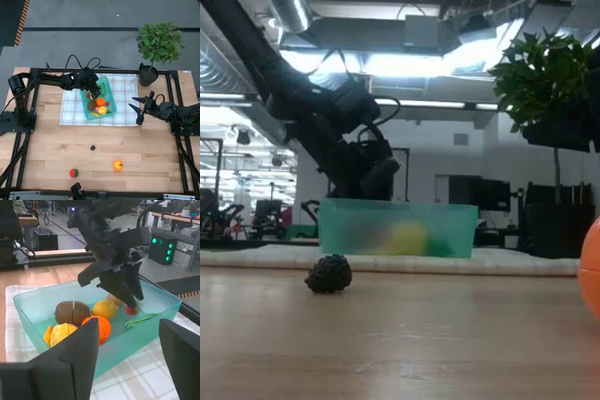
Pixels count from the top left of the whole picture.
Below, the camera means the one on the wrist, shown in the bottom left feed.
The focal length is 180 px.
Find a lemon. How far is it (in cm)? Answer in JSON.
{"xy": [105, 309], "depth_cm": 35.2}
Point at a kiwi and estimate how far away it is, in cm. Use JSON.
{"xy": [72, 313], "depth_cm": 32.1}
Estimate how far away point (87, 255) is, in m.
0.717
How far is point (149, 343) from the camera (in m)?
0.327
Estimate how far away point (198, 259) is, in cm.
327.3
